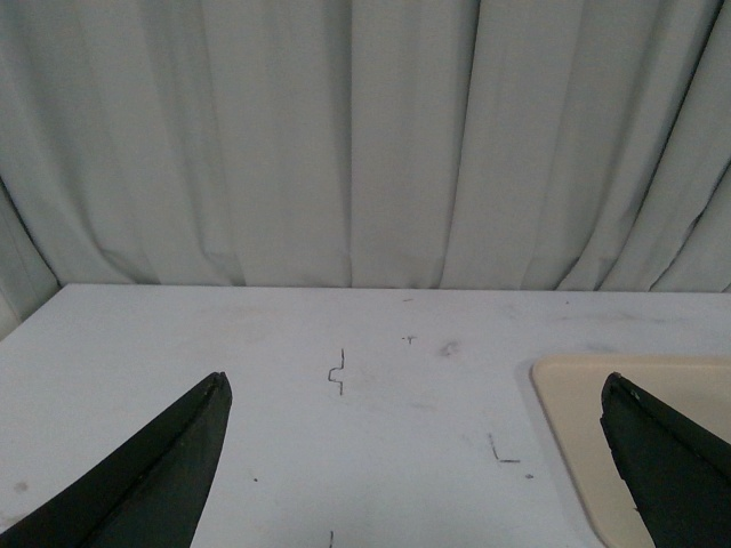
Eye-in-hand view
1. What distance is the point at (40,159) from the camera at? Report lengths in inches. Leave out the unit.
19.7
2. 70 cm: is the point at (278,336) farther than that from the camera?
No
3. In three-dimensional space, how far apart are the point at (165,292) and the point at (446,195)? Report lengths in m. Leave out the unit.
0.392
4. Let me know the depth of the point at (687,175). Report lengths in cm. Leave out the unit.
49.4
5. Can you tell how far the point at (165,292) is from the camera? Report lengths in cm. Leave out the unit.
61.5
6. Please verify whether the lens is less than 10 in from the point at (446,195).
No
